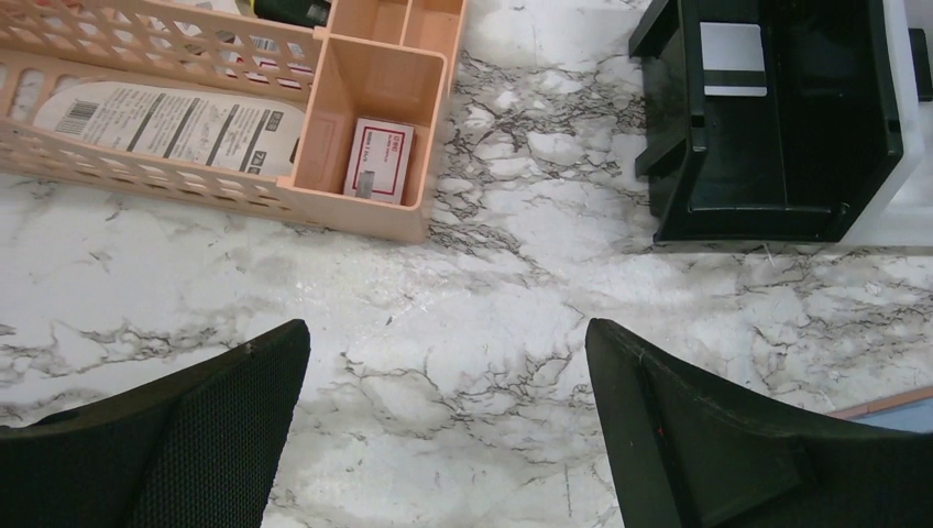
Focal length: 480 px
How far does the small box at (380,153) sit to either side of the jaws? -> left by 50 mm
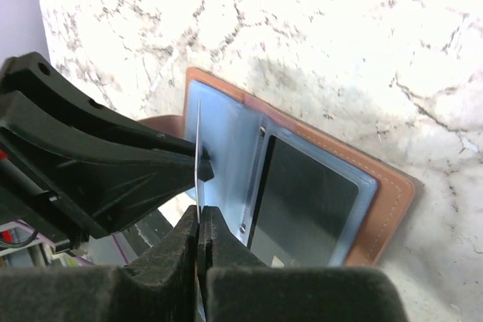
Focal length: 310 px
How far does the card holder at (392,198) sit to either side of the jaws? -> right by 74 mm
